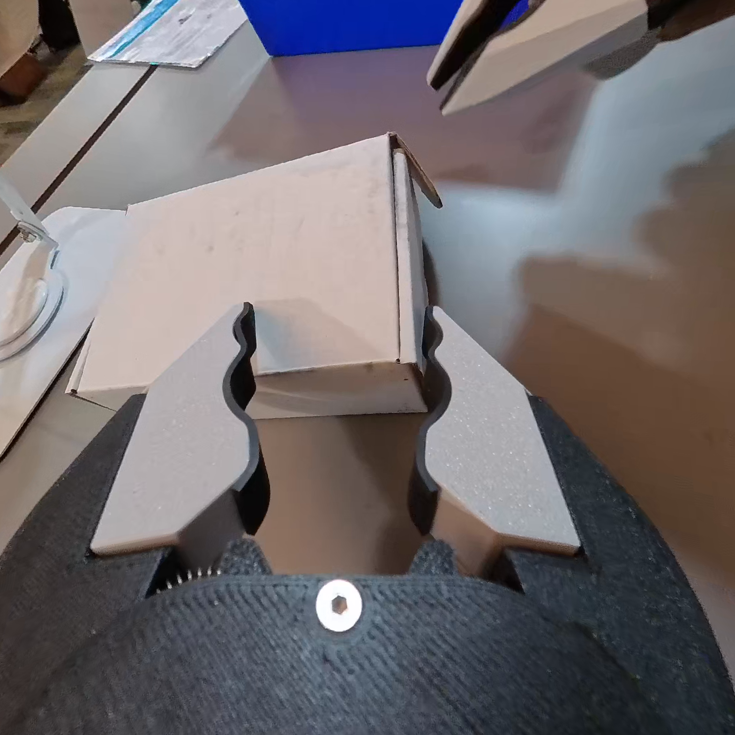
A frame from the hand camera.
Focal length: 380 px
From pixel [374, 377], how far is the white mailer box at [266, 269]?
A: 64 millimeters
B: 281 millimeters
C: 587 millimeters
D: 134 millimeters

A

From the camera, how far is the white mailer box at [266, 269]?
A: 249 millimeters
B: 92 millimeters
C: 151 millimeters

C

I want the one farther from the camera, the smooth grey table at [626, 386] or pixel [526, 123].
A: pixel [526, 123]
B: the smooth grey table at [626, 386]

A

